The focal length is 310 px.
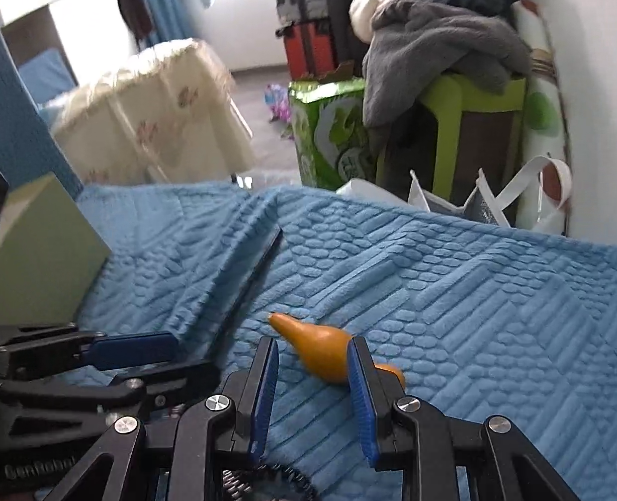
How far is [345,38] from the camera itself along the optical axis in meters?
1.091

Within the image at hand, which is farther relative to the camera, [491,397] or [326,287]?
[326,287]

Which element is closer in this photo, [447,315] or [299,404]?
[299,404]

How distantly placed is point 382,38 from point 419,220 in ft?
1.487

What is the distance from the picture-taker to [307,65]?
4.400 ft

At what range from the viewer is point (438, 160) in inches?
19.98

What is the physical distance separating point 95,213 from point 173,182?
337 millimetres

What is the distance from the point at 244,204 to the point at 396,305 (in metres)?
0.165

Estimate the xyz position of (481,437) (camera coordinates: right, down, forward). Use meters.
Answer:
(0.045, 0.048, 0.059)

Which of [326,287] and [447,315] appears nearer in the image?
[447,315]

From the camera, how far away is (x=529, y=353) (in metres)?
0.153

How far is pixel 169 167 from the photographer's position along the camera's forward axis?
643 mm

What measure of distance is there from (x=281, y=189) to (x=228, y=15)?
2.297m

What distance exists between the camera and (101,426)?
6.6 centimetres

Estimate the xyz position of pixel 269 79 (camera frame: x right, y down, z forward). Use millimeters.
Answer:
(-269, -1199, 1891)

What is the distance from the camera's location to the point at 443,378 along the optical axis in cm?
15.5

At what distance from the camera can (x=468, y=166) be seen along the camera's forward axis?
0.510 m

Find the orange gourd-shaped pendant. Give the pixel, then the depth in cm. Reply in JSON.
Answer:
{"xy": [318, 345], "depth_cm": 15.6}
